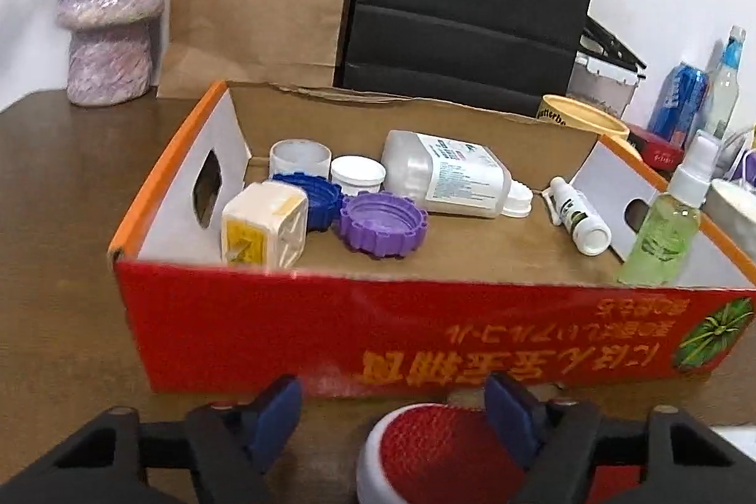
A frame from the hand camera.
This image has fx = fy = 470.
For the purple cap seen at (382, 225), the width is 2 inches.
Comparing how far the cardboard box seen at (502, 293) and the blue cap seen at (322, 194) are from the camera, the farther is the blue cap.
